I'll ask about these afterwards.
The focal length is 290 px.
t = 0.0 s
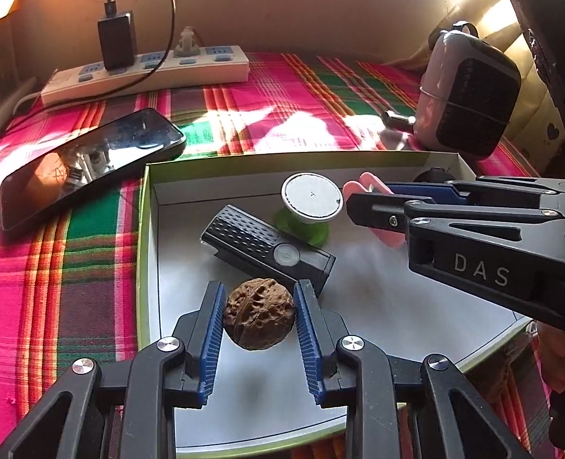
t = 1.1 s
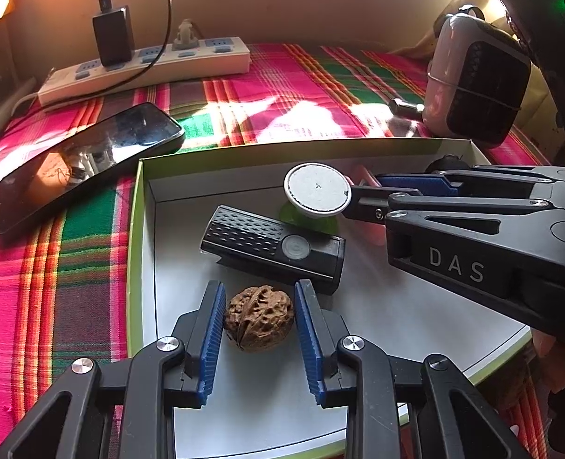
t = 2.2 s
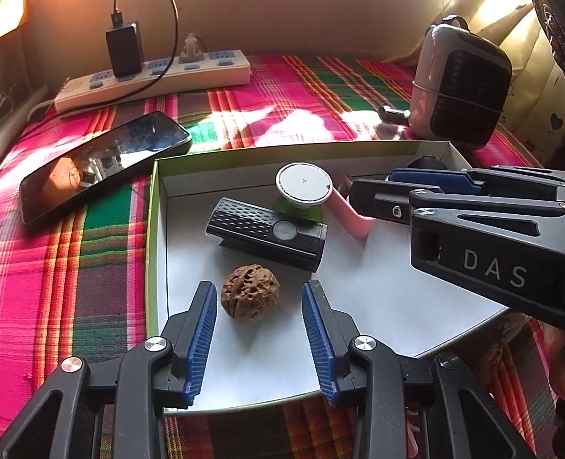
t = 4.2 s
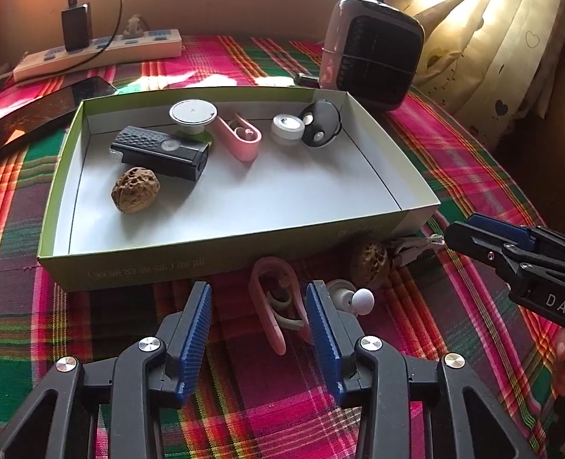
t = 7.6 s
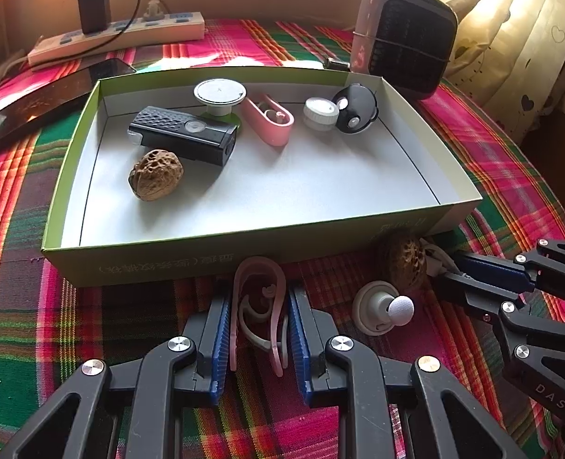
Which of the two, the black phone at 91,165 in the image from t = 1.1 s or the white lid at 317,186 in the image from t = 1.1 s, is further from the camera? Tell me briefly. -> Looks like the black phone.
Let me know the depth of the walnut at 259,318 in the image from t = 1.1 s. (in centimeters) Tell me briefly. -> Around 10.4 centimetres.
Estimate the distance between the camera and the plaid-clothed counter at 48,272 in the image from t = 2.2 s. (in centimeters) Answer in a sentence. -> I'd estimate 14.3 centimetres.
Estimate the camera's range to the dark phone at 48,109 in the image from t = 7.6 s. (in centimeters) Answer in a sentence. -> It's roughly 16.8 centimetres from the lens.
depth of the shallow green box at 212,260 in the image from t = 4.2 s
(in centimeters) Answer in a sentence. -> I'd say 13.7 centimetres.
